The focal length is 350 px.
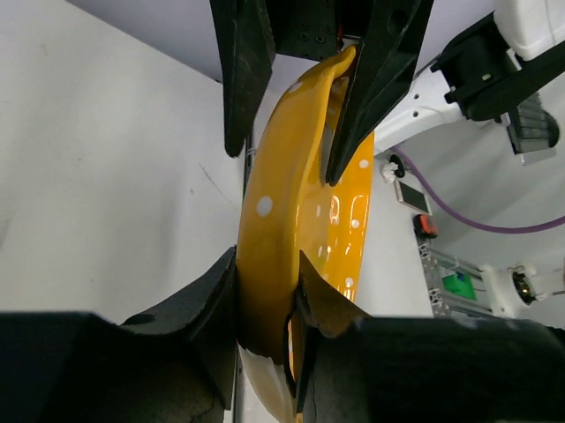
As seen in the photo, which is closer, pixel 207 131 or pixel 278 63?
pixel 207 131

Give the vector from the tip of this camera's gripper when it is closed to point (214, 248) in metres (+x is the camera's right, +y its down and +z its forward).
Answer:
(-0.094, 0.035, 0.371)

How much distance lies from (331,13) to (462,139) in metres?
1.171

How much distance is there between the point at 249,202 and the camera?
0.381 ft

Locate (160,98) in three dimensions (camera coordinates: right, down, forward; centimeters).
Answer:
(-20.4, -19.5, 58.1)

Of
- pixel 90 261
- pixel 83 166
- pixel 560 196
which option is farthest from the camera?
pixel 560 196

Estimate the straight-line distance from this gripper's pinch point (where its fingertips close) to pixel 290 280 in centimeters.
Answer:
4.5

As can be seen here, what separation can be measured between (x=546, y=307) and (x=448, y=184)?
562 mm

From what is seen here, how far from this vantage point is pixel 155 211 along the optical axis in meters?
0.487

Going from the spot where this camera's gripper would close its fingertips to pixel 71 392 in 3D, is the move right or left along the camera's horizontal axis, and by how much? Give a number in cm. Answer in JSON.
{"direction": "left", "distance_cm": 1.6}

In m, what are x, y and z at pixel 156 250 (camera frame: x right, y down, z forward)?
(-0.167, 0.050, 0.464)

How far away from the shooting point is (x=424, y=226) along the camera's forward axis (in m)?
0.917

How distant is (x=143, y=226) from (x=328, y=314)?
1.428 ft

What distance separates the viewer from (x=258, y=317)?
4.38 inches

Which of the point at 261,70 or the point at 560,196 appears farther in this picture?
the point at 560,196

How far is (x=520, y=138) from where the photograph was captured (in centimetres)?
52.8

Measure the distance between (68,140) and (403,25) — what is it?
0.457 metres

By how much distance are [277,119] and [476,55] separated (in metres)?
0.366

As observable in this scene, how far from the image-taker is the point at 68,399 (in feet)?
0.116

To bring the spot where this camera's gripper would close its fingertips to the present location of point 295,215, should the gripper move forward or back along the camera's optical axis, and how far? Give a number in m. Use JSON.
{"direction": "back", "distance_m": 0.045}

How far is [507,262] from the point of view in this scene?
155.2 cm

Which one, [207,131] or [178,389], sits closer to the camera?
[178,389]

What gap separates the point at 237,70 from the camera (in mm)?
170

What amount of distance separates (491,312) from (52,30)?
1.154 m

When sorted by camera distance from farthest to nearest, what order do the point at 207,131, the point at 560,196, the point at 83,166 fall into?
the point at 560,196 → the point at 207,131 → the point at 83,166

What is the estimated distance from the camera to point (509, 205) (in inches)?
58.43

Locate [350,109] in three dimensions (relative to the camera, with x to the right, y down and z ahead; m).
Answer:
(0.031, -0.047, 0.156)
